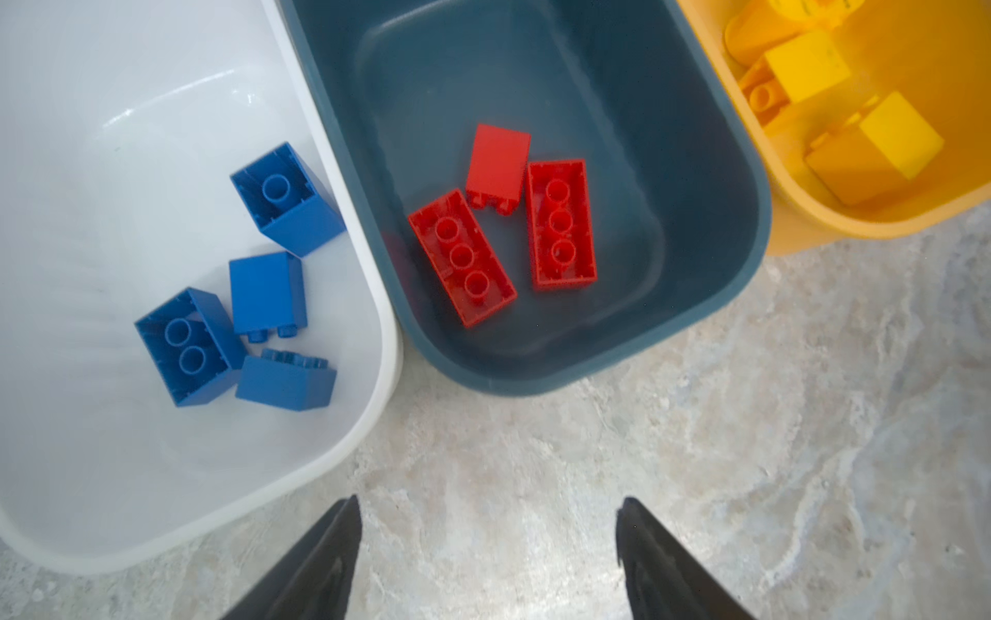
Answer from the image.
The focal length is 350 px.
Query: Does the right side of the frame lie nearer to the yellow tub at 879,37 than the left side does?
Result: yes
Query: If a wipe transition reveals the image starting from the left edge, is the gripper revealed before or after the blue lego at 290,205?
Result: after
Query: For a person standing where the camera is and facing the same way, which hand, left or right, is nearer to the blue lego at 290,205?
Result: left
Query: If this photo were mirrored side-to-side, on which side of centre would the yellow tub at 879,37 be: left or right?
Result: left
